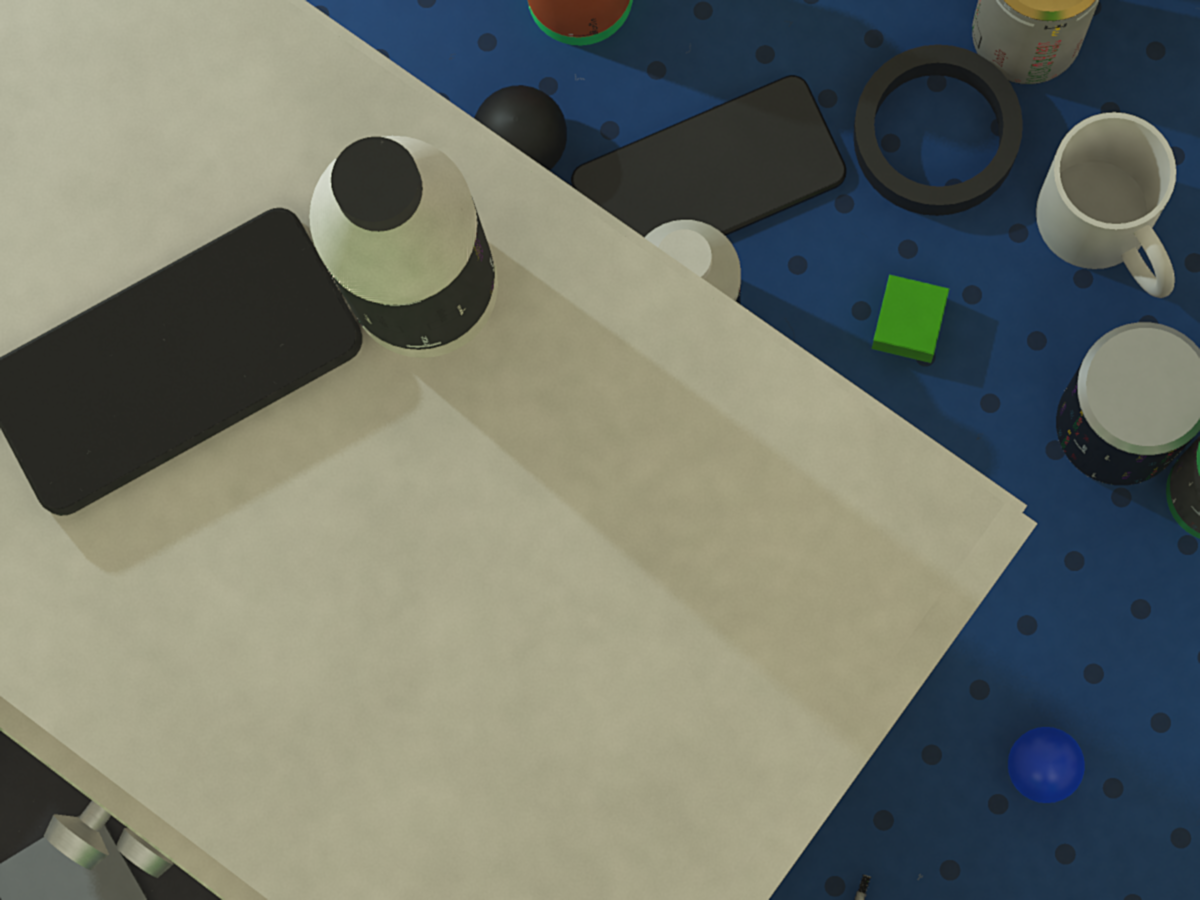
From the camera, how far is the ball at 1046,765 (meters)? Number only.
Answer: 1.52
From the camera, how far is the phone at 173,361 (meters)? Number only.
Answer: 1.06
From the camera, how far is the mug at 1110,189 (meters)? Number only.
Answer: 1.61
From the camera, how far is pixel 1170,344 (meters)? Number only.
Answer: 1.49
From the camera, how far is pixel 679,207 (meters)? Number only.
Answer: 1.62
From the camera, how far is pixel 1134,476 (meters)? Number only.
Answer: 1.55
